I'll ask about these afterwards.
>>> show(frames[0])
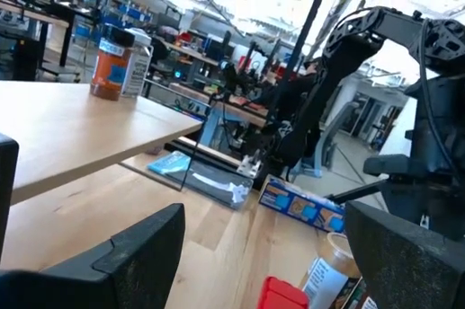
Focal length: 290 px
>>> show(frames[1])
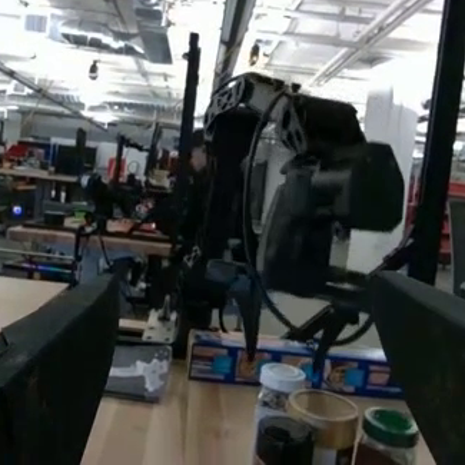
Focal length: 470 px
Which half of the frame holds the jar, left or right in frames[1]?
right
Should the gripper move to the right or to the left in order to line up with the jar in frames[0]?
left
